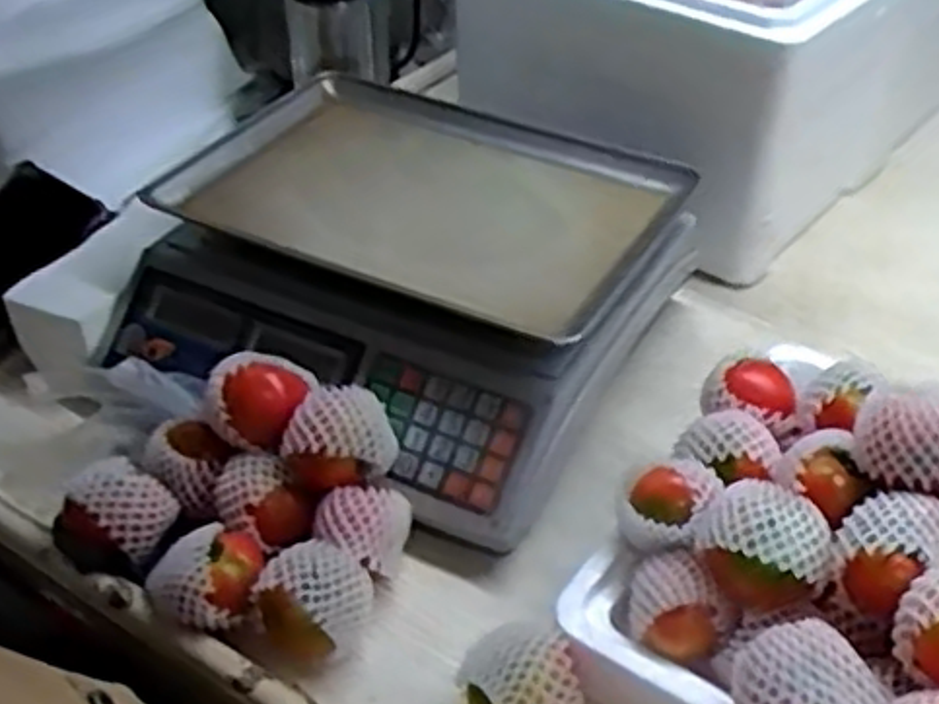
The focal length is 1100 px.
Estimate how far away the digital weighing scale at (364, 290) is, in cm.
80.4
